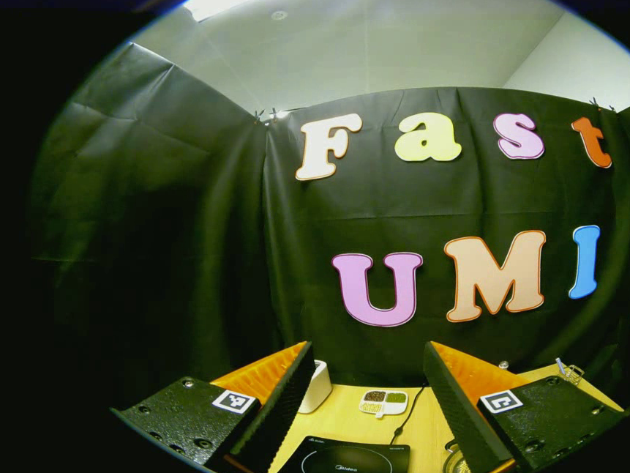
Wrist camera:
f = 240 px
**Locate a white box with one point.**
[317, 386]

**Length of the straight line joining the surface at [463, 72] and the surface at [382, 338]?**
90.3 in

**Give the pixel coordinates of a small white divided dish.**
[383, 403]

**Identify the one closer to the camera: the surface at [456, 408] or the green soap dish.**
This photo doesn't show any green soap dish.

